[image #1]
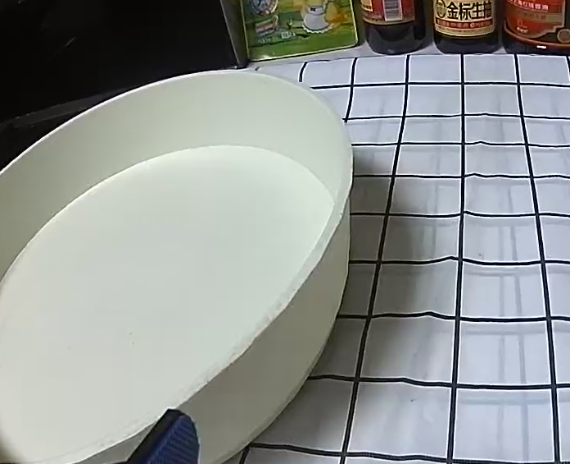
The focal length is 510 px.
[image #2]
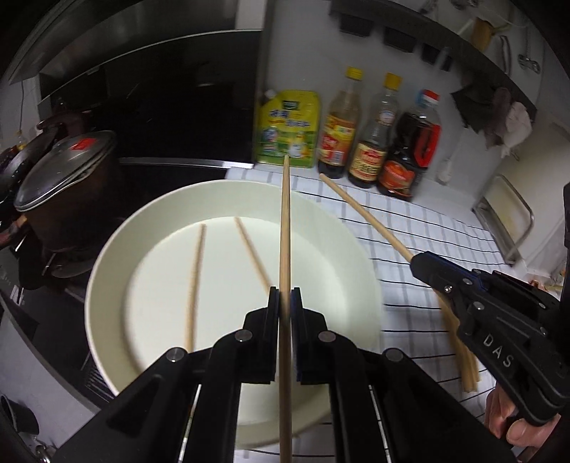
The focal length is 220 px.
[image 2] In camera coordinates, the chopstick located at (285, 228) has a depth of 16 cm.
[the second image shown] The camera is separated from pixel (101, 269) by 17 cm.
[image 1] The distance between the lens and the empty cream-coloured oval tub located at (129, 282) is 29 cm.
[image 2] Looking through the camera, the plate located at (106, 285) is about 17 cm away.
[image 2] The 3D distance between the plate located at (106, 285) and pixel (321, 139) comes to 48 cm.
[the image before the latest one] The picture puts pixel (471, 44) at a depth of 44 cm.
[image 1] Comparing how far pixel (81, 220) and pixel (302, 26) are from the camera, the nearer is pixel (81, 220).
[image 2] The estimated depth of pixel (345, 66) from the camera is 33 cm.
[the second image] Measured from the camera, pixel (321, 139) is 45 cm away.
